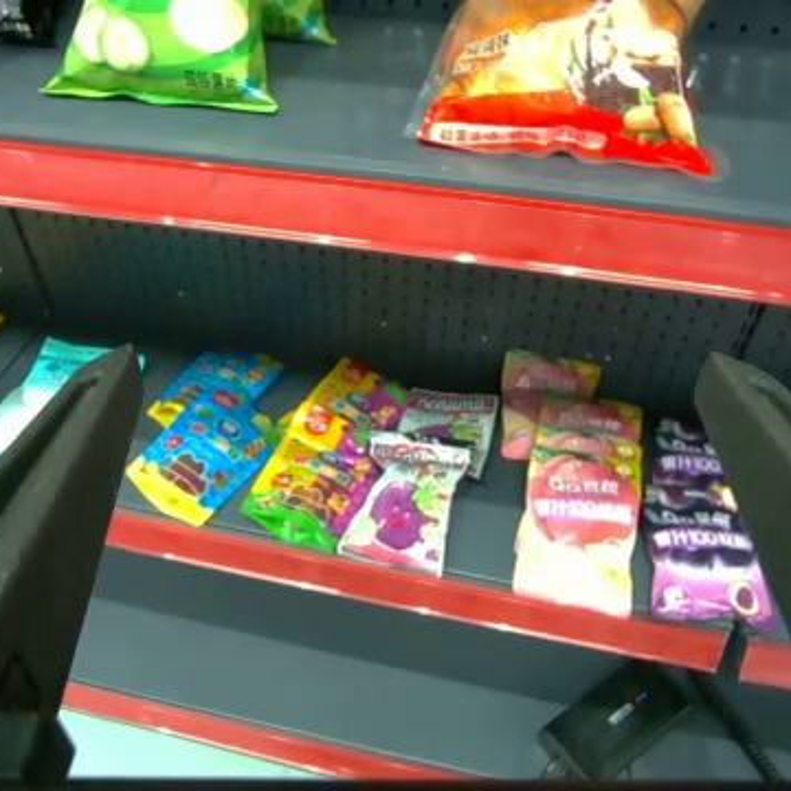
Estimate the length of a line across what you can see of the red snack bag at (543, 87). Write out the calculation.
Actual size ~ 15.4 cm
Edges: (427, 87), (682, 87)
Size in pixels = 682 - 427 = 255 px
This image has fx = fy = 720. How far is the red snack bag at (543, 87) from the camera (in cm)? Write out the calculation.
Depth = focal length * actual size / size in pixels = 720 * 15.4 / 255 = 43.5 cm
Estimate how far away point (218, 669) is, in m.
1.023
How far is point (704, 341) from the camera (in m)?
0.795
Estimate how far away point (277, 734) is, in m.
0.963
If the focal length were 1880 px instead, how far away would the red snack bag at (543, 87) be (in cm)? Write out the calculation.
Depth = focal length * actual size / size in pixels = 1880 * 15.4 / 255 = 113.5 cm
